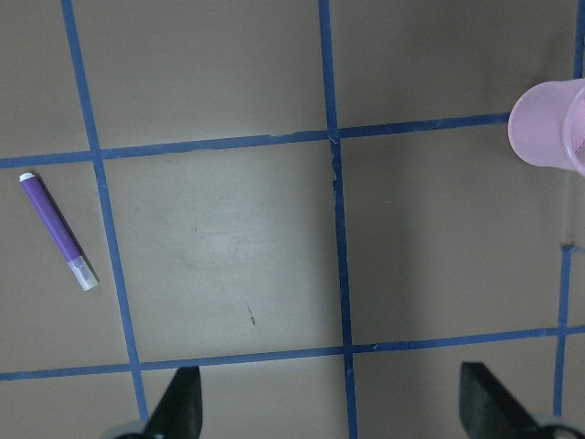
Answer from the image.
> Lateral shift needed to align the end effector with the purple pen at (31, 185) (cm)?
left 27.9 cm
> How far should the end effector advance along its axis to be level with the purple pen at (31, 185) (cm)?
27.1 cm
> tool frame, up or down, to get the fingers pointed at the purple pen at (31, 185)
up
